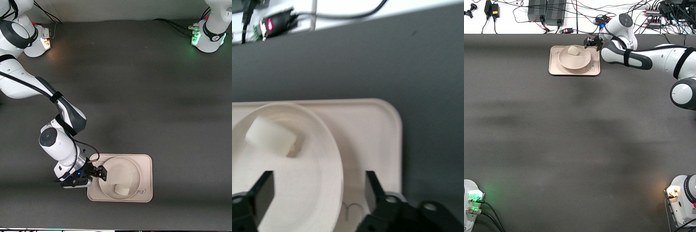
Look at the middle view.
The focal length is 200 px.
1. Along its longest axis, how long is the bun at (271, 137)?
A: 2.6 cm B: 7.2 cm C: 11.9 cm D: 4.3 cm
B: 7.2 cm
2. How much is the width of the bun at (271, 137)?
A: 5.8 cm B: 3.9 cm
B: 3.9 cm
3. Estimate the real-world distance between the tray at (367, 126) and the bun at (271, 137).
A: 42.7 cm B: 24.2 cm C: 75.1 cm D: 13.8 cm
D: 13.8 cm
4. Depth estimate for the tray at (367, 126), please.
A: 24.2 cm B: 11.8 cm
A: 24.2 cm
